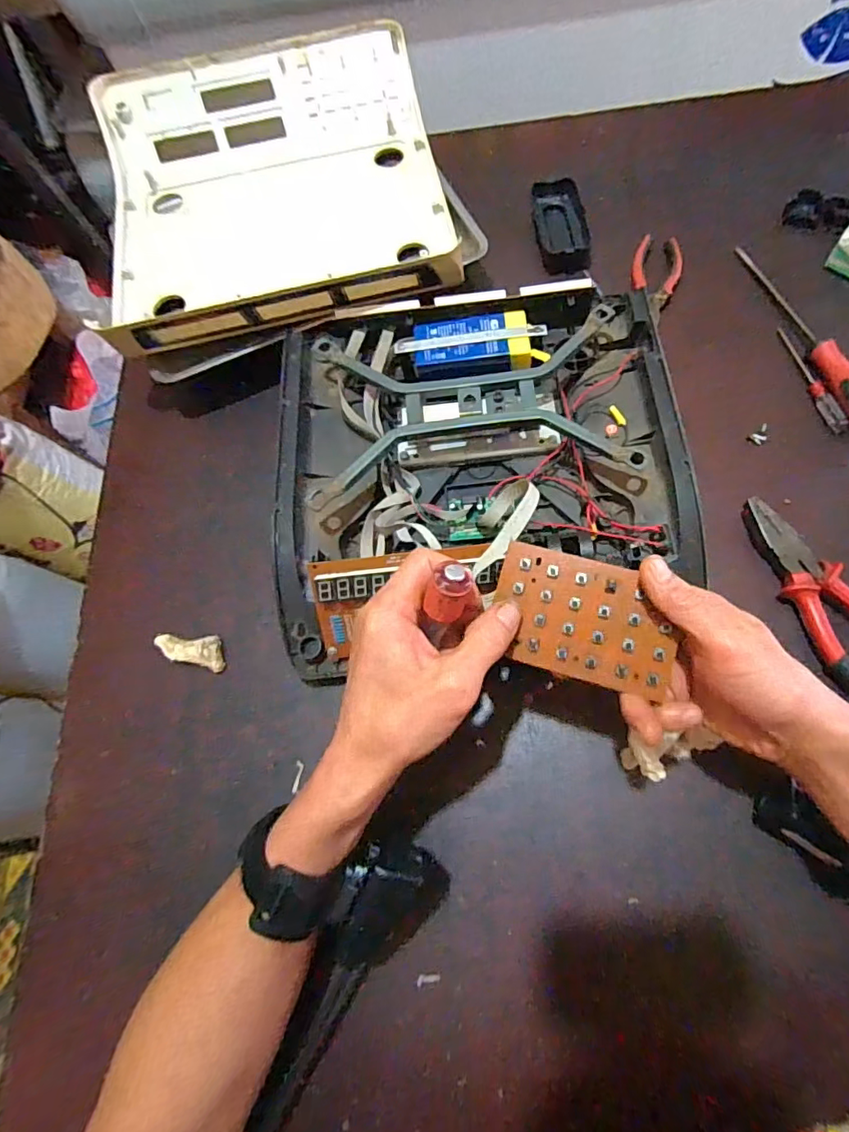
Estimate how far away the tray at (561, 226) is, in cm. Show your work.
Opposite edges: (551, 180), (570, 274)
Actual size ≈ 10.5 cm
Apparent size = sqrt((570 - 551)^2 + (274 - 180)^2) = 96 px
Focal length ≈ 530 px
Distance from the camera = focal length * actual size / apparent size = 530 * 10.5 / 96 = 58.0 cm
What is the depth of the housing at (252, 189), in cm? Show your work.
Opposite edges: (104, 333), (462, 259)
Actual size ≈ 37.5 cm
Apparent size = sqrt((462 - 104)^2 + (333 - 259)^2) = 366 px
Distance from the camera = focal length * actual size / apparent size = 530 * 37.5 / 366 = 54.3 cm
